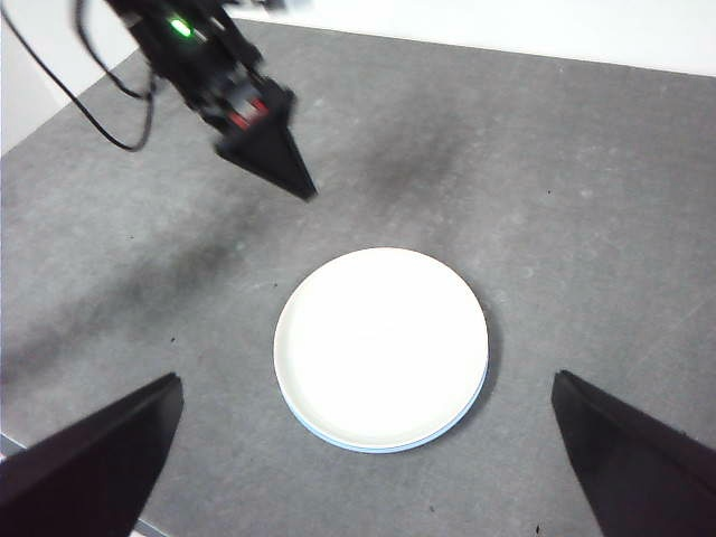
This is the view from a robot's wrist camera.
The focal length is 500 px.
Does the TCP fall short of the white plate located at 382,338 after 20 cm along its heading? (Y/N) Y
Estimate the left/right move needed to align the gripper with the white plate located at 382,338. right: 0.015 m
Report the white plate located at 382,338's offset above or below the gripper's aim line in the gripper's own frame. down: 0.179 m
